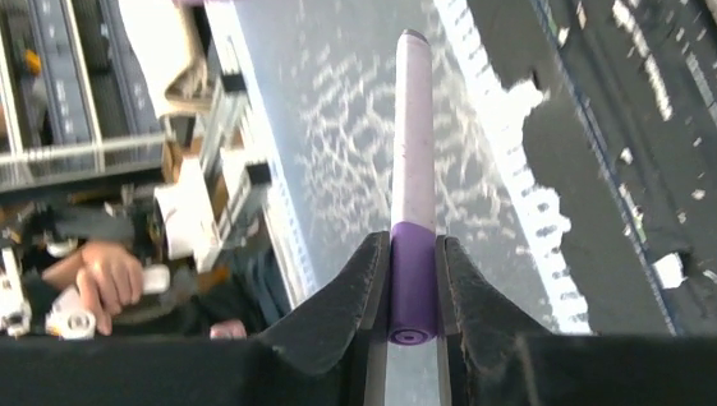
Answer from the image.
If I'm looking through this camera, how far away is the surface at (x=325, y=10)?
~17 in
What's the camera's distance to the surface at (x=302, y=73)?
~20 in
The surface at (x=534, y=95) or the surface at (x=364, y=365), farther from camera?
the surface at (x=534, y=95)
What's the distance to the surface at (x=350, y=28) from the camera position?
~16 in
